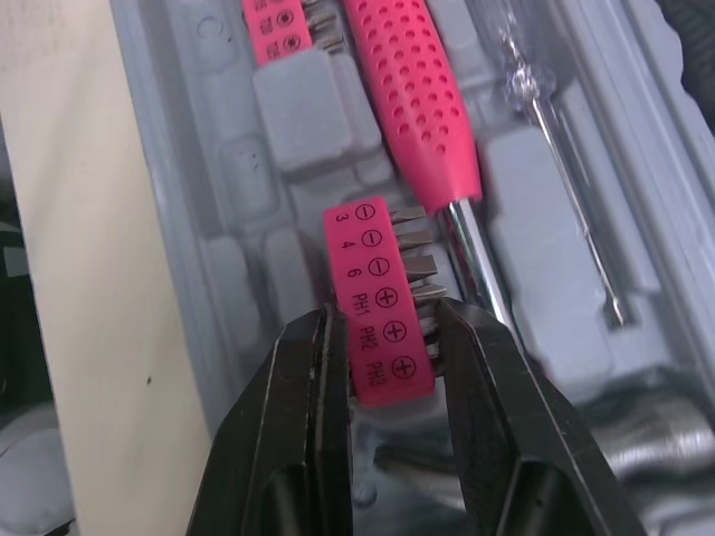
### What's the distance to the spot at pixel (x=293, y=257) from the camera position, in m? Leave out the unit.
0.111

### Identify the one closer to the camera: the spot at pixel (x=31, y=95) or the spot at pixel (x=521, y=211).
spot at pixel (x=521, y=211)

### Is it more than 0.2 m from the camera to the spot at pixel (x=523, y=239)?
no

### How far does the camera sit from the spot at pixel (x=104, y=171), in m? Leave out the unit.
0.128

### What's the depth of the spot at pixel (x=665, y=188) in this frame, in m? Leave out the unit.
0.094

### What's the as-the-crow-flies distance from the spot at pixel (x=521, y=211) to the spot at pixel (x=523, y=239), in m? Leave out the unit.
0.007

